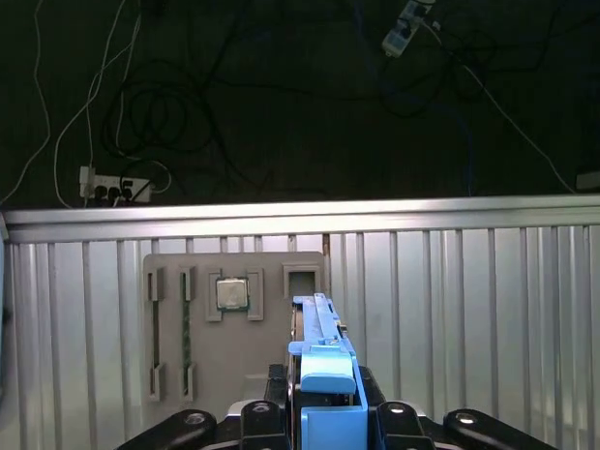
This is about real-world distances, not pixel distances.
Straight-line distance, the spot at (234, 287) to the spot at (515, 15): 1.4 m.
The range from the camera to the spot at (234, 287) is 0.4 m.
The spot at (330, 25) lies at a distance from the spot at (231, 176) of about 0.6 m.
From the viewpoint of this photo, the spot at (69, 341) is 0.4 m away.
